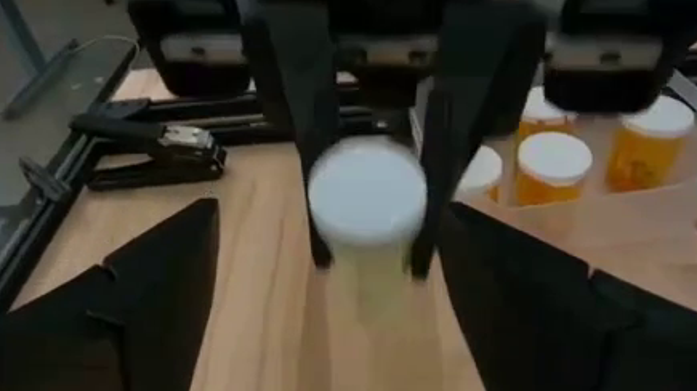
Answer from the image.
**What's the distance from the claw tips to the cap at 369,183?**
Approx. 1.2cm

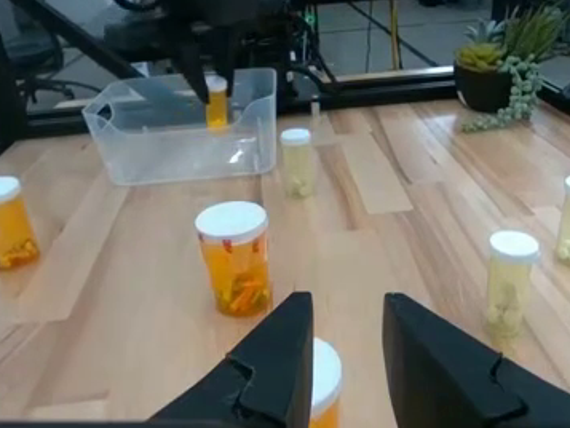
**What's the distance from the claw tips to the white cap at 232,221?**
Approx. 22.7cm

